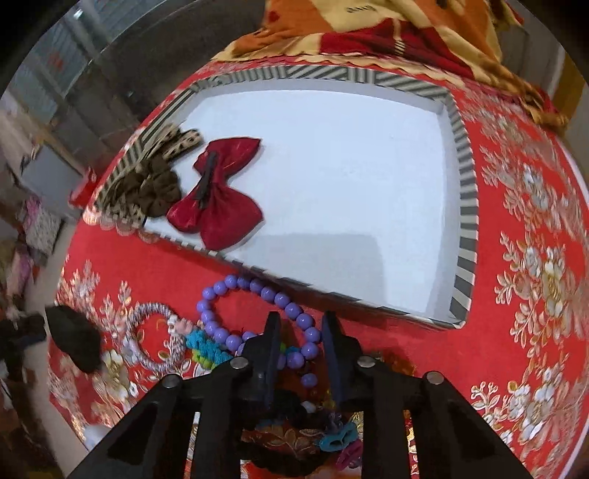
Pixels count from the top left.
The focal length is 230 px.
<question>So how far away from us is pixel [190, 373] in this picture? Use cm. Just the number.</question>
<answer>13.0</answer>
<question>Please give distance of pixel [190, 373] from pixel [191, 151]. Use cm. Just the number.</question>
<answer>21.4</answer>
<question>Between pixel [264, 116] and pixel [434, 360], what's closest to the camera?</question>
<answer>pixel [434, 360]</answer>
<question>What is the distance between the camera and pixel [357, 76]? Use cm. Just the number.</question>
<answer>17.5</answer>
